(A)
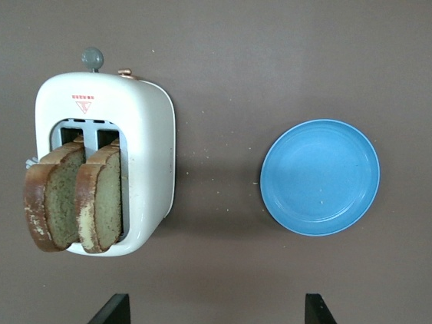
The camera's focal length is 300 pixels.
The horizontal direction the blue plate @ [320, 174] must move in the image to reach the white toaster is left.
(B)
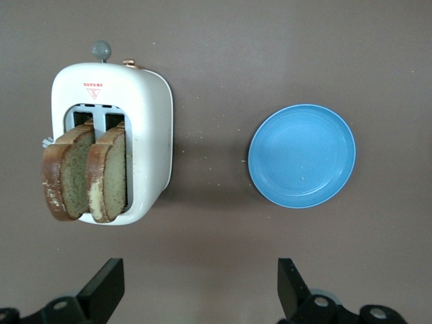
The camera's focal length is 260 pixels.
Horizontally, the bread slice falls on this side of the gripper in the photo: left
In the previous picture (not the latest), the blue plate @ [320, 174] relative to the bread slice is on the right.
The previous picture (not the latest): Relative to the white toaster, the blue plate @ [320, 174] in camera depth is farther.
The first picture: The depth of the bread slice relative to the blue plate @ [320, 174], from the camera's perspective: closer.
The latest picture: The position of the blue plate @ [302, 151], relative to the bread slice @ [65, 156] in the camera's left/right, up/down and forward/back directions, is 12.9 inches to the right, 0.7 inches up and 8.5 inches forward.
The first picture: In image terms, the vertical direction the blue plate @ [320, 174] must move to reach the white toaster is up.
